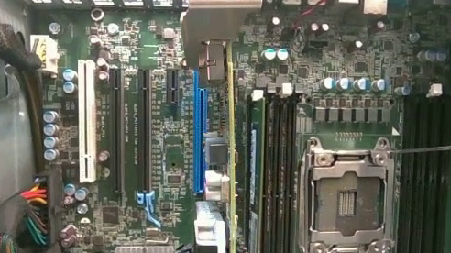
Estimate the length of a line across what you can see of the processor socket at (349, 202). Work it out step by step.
Physical span ≈ 7.5 cm
Endpoints: (300, 202), (391, 203)
Span in the image = √((391 - 300)² + (203 - 202)²) = 91 px
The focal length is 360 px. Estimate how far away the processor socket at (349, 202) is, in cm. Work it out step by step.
Distance = focal length · physical span / span in the image = 360 · 7.5 / 91 = 29.7 cm
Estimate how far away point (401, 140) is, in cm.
28.2
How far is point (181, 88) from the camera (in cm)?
26.8
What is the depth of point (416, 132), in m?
0.28
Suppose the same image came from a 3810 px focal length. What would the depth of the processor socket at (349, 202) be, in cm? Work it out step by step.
Distance = focal length · physical span / span in the image = 3810 · 7.5 / 91 = 314.0 cm
